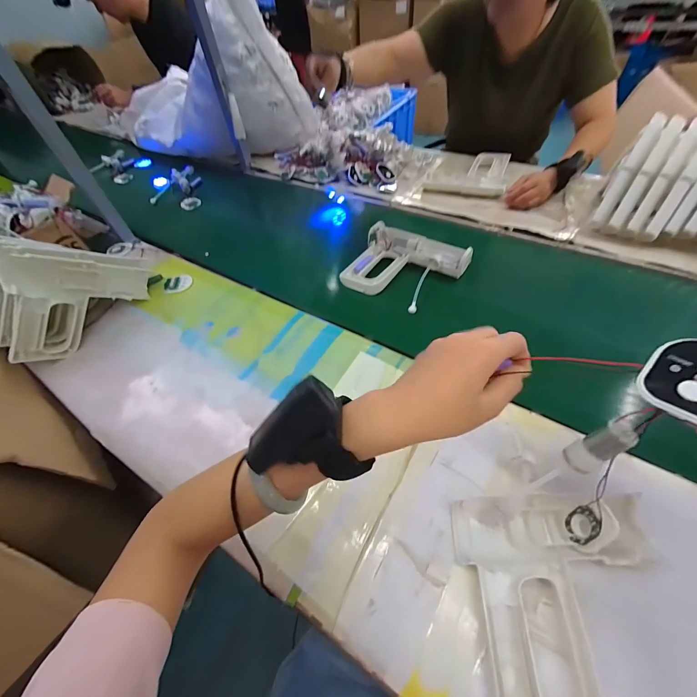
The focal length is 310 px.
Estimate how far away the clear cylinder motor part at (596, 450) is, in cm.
27.6
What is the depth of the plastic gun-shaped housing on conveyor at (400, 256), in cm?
63.0
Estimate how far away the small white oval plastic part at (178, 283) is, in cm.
65.2
